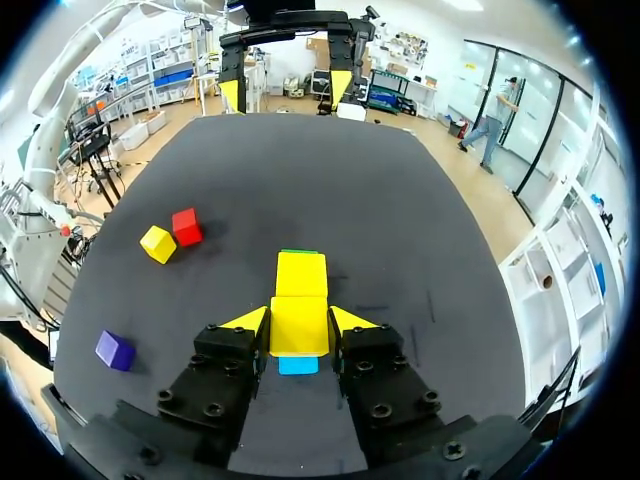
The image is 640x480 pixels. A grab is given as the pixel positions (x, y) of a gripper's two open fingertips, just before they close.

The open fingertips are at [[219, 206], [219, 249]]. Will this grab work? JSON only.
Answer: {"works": false, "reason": "misses"}

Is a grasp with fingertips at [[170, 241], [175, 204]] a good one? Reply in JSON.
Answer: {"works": false, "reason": "slips"}

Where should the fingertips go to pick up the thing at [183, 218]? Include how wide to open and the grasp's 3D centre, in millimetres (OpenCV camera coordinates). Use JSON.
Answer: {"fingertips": [[198, 217], [199, 241]], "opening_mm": 42, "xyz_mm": [-135, -5, 243]}

